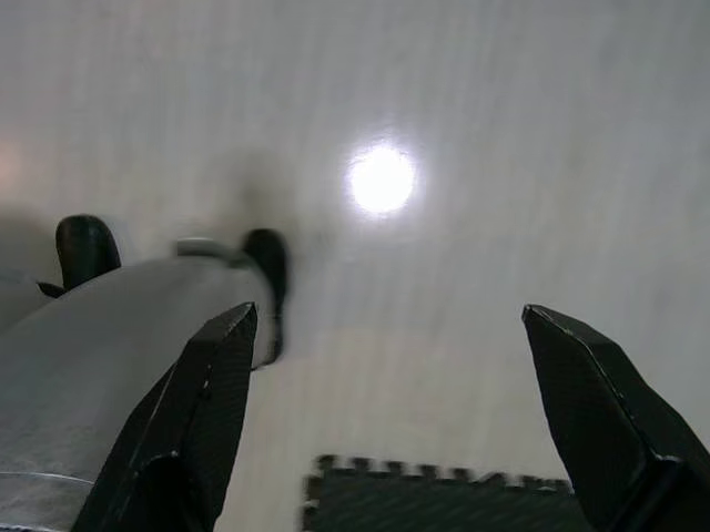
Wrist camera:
Question: What's the depth of the surface at (89, 22) in this frame, in inches? No need to be exact.
Answer: 22

Question: What's the distance to the surface at (433, 392) from the camera position, in inches? No need to be exact.
Answer: 26

Question: Find out if the surface at (296, 229) is farther than 50 inches from the camera
Reply YES or NO.
Answer: NO

